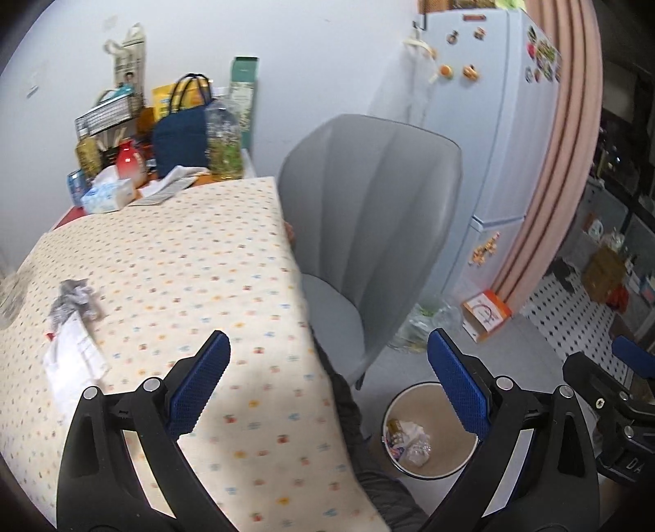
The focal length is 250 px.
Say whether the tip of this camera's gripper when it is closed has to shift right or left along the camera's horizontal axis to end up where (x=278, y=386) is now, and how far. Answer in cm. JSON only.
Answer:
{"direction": "left", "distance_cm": 4.1}

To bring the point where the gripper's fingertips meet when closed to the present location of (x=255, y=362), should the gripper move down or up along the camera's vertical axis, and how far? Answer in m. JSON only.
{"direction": "down", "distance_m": 0.057}

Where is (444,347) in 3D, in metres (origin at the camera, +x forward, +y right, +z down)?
(0.093, 0.049, 0.036)

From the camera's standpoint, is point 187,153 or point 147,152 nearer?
point 187,153

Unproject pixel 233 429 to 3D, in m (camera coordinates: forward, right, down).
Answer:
(0.159, -0.075, 0.134)

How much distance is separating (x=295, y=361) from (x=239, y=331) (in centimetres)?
6.6

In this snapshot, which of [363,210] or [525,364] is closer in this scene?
[363,210]

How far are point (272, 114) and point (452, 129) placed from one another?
0.710 m

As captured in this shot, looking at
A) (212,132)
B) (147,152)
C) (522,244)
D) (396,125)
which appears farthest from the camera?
(522,244)

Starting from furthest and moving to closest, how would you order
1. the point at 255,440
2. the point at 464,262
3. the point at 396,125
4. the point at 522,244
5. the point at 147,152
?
1. the point at 522,244
2. the point at 464,262
3. the point at 147,152
4. the point at 396,125
5. the point at 255,440

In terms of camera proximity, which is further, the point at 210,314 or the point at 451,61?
the point at 451,61

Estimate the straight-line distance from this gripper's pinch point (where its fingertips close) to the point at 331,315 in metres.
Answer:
0.515

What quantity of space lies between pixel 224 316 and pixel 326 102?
3.140ft

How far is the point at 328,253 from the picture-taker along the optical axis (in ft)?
2.282

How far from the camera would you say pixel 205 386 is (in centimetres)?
8.1

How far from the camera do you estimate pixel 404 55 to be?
0.783 meters

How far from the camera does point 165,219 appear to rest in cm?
40.3

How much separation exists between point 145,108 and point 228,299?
2.979 feet

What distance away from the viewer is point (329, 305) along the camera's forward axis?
0.662 meters

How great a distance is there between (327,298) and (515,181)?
33.25 inches

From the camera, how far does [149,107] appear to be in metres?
0.629

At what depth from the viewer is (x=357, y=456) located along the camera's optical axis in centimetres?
24.9

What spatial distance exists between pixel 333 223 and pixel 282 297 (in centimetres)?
40.4

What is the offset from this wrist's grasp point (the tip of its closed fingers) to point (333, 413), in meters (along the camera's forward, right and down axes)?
(0.061, 0.005, 0.097)

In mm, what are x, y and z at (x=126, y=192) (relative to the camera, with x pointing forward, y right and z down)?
(443, -480, -167)

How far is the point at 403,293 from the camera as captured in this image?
0.452 metres

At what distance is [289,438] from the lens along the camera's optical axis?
0.523 feet
